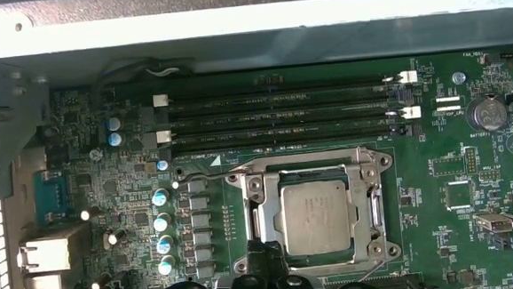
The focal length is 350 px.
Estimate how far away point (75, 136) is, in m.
0.214
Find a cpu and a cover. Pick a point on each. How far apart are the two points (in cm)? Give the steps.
Cpu: pixel (314, 219), depth ≈ 20.7 cm
Cover: pixel (314, 168), depth ≈ 21.0 cm
Difference across the image ≈ 2.9 cm
Depth difference = 21.0 − 20.7 = 0.3 cm
Distance = √(difference across the image² + depth difference²) = √(2.9² + 0.3²) = 2.9 cm
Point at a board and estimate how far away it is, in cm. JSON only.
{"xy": [456, 249], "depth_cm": 21.7}
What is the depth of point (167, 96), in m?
0.198
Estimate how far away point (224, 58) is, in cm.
18.6
